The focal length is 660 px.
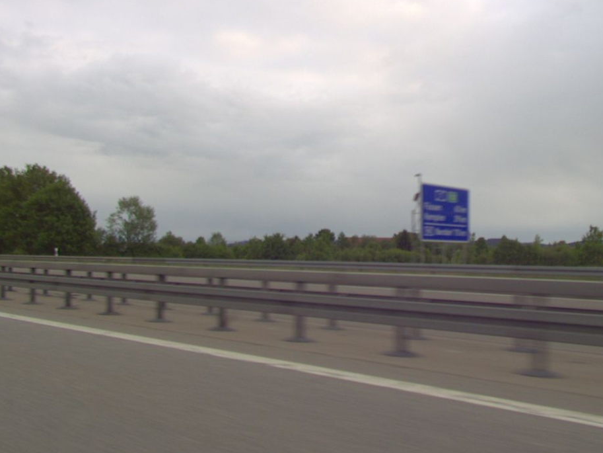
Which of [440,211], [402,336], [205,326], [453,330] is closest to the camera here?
[453,330]

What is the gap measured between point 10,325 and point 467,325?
931 centimetres

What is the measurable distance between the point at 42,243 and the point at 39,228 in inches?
142

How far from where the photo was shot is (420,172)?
2912 cm

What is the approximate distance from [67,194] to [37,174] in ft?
24.8

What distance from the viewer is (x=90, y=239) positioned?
219 feet

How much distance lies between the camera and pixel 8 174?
81021 mm

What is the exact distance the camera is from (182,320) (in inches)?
571

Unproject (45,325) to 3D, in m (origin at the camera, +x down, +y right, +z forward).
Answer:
(1.79, -4.67, 12.74)

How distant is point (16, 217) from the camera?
238 feet

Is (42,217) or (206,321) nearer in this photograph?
(206,321)

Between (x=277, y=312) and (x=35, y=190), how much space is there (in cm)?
6896

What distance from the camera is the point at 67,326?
41.6 feet

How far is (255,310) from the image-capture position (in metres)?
10.3

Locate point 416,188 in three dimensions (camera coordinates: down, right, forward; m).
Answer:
(-1.65, 5.19, 29.12)

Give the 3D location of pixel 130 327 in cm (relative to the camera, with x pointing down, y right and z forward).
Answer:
(176, -304, 1226)

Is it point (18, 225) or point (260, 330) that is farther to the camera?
point (18, 225)

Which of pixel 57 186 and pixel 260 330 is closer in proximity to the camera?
pixel 260 330

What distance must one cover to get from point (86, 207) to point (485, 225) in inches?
1909

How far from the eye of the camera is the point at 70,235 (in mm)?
65770

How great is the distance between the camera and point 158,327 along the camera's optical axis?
1253 cm

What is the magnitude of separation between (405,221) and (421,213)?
2.54 ft

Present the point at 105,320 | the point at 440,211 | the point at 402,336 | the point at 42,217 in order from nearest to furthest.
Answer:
1. the point at 402,336
2. the point at 105,320
3. the point at 440,211
4. the point at 42,217
